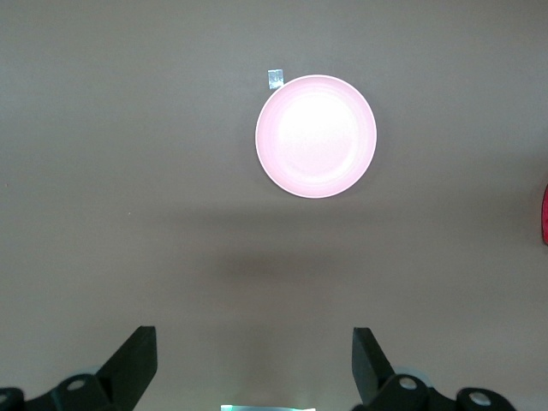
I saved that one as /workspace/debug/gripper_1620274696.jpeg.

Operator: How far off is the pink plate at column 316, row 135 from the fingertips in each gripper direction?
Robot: right by 3.0 inches, up by 5.9 inches and forward by 16.1 inches
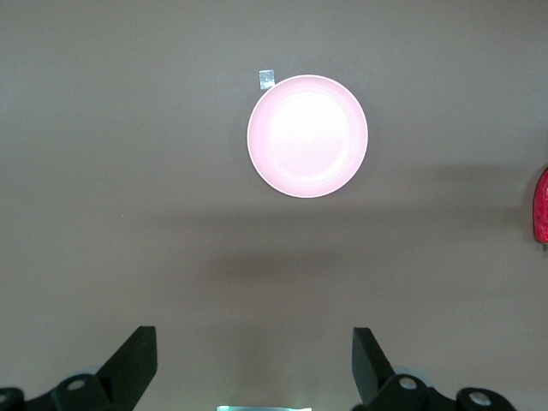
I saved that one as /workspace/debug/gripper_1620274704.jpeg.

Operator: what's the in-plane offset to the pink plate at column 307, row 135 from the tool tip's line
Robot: right by 2.4 inches and up by 5.9 inches
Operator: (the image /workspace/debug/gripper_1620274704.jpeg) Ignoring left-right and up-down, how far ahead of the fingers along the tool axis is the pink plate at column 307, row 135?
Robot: 16.2 inches
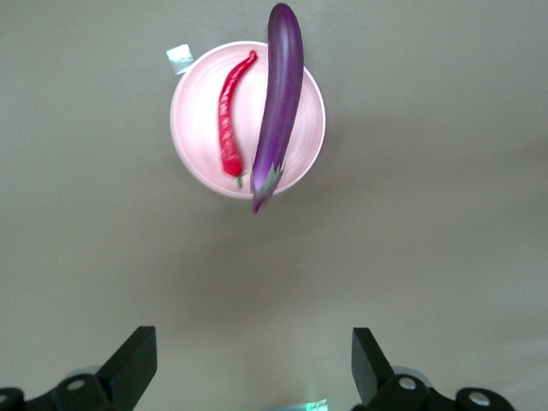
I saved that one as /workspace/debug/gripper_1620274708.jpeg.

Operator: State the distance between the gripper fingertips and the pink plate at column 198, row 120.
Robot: 13.5 inches
